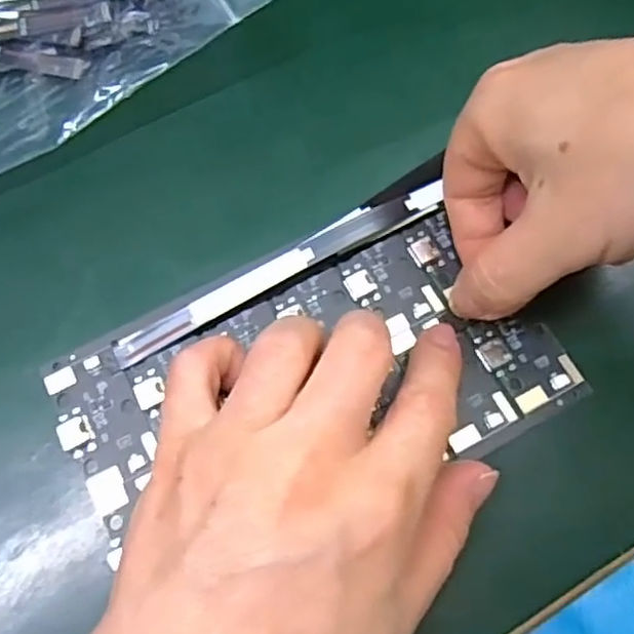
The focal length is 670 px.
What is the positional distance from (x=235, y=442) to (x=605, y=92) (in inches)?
4.21

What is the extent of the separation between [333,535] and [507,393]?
0.075m

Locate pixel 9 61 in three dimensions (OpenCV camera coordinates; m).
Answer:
(-0.099, -0.083, 0.206)

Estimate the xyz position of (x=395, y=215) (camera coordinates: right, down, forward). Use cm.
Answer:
(2.3, -3.0, 20.0)

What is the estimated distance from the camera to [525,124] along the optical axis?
152 millimetres

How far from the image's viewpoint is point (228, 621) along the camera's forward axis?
0.135 metres

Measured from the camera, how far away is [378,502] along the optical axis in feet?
0.458

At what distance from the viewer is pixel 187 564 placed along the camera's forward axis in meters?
0.138

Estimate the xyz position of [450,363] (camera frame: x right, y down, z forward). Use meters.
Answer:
(0.035, 0.012, 0.176)

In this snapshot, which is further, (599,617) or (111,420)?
(599,617)

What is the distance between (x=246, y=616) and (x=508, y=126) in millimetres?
121

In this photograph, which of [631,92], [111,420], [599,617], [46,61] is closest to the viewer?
[631,92]

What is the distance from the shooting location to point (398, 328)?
7.60 inches

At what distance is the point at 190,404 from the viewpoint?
0.159 metres

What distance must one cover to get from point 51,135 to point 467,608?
0.177 metres

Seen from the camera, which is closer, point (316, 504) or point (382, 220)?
point (316, 504)

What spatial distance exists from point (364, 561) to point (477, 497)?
0.146 feet

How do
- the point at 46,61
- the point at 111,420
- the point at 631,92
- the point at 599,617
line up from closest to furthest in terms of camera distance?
the point at 631,92 → the point at 111,420 → the point at 46,61 → the point at 599,617

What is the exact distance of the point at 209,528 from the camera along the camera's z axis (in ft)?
0.456

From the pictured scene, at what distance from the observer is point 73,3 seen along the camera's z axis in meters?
0.206

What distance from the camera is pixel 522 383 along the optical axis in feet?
0.623

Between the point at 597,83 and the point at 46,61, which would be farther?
the point at 46,61
